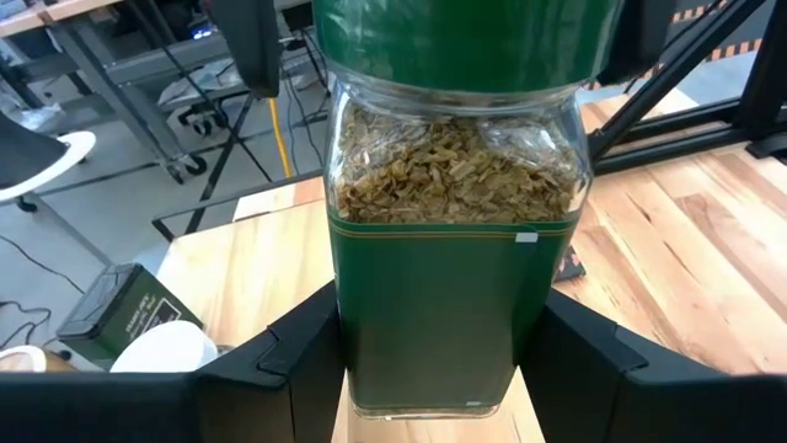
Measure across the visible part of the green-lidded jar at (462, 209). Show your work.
Real size ≈ 4.3 cm
Edge pixels: (328, 209), (581, 209)
Apparent size = 581 - 328 = 253 px
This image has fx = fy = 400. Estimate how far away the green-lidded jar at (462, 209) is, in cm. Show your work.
Distance from the camera = focal length × real size / apparent size = 400 × 4.3 / 253 = 6.8 cm
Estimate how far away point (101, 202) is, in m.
2.506
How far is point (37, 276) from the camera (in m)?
2.086
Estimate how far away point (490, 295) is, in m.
0.078
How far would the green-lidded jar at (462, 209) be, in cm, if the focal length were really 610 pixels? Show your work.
Distance from the camera = focal length × real size / apparent size = 610 × 4.3 / 253 = 10.4 cm
